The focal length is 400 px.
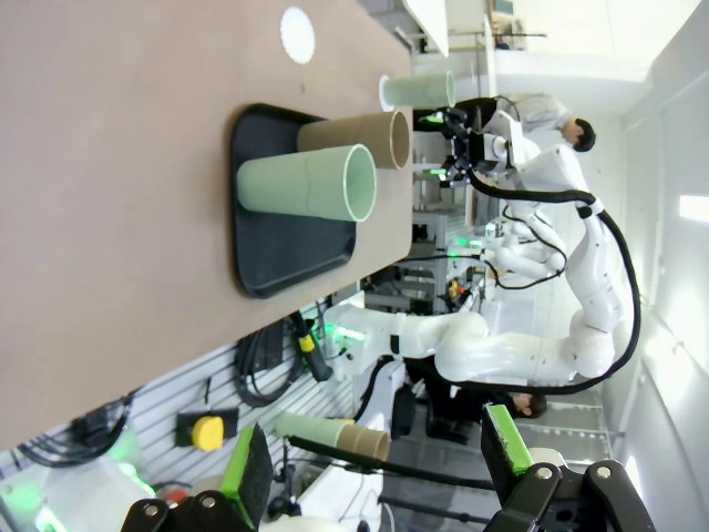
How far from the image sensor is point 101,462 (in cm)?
42.3

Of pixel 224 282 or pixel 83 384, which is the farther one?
pixel 224 282

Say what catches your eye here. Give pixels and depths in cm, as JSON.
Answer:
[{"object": "tray", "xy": [266, 251], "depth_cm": 55.8}]

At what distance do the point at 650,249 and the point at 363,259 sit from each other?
13.034ft

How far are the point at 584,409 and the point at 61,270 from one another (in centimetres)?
507.8

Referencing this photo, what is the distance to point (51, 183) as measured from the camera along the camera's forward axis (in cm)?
26.7

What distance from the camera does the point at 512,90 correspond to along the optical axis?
148.17 inches

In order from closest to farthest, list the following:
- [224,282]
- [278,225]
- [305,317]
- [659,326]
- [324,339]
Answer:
[224,282] < [278,225] < [305,317] < [324,339] < [659,326]

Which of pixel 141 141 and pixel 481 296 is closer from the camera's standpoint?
pixel 141 141

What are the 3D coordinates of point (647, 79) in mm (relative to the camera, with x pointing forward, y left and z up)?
(2851, -2864, 1895)

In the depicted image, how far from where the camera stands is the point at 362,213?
18.24 inches

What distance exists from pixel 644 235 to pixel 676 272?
1103mm

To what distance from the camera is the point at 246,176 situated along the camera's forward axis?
47.3 centimetres

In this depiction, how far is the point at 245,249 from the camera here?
1.694 ft

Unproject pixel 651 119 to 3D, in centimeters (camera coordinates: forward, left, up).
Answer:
(316.2, -310.3, 160.7)

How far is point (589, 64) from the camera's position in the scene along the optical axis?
3059 mm

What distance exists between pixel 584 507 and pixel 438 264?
7.583 feet

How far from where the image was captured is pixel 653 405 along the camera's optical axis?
2745mm
